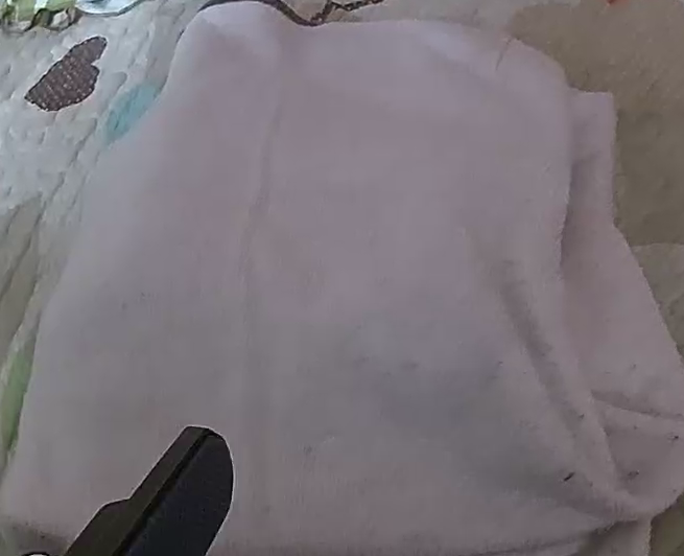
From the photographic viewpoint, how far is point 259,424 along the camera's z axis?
0.178 m

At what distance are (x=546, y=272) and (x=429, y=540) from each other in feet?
0.262

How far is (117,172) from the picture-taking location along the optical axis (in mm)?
251

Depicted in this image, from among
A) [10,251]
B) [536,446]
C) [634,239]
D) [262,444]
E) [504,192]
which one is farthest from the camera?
[10,251]

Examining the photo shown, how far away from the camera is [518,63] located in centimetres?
26.6

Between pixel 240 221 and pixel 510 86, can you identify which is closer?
pixel 240 221

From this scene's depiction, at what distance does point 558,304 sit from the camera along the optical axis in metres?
0.166

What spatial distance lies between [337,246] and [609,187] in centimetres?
12.6

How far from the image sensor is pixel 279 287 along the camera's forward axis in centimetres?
19.7

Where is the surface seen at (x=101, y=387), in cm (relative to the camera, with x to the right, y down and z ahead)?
(-7.8, 3.4, 19.4)

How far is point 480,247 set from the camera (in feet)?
0.585

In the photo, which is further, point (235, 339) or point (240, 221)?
point (240, 221)

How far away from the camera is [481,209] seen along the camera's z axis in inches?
7.61

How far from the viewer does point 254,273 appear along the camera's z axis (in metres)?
0.201

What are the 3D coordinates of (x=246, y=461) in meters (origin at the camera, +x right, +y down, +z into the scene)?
(-0.028, 0.051, 0.174)

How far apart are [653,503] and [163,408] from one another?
5.55 inches

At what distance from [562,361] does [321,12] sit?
0.310 metres

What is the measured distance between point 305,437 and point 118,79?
0.323 meters

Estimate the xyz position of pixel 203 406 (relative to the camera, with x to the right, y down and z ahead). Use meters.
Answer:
(-0.042, 0.037, 0.183)

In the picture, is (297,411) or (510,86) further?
(510,86)

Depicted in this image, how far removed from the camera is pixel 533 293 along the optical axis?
166 millimetres

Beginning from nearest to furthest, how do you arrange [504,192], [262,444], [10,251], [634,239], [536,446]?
[536,446] → [262,444] → [504,192] → [634,239] → [10,251]

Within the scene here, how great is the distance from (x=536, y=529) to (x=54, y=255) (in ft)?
0.852
